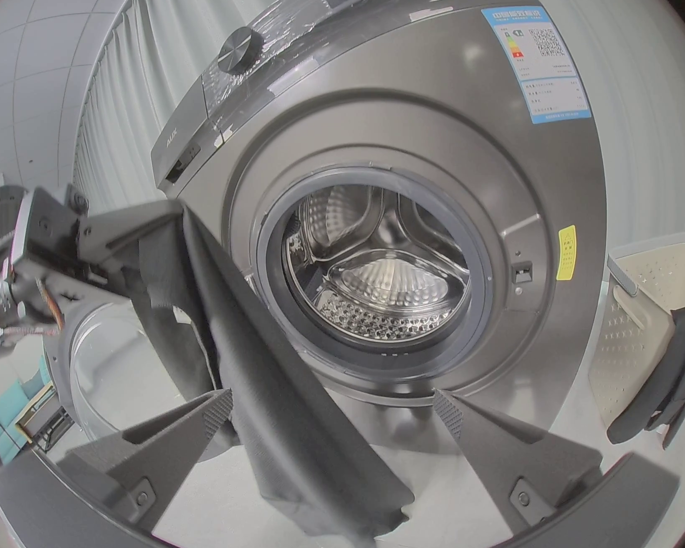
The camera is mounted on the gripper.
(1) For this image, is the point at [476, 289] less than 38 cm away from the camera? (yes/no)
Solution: Yes
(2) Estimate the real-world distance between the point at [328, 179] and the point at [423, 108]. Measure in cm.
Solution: 11.4 cm
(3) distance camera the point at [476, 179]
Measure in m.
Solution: 0.172 m
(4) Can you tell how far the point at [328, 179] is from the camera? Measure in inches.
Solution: 8.6 in
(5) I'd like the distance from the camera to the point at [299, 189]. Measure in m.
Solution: 0.235 m
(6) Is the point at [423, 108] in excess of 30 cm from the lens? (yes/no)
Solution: No
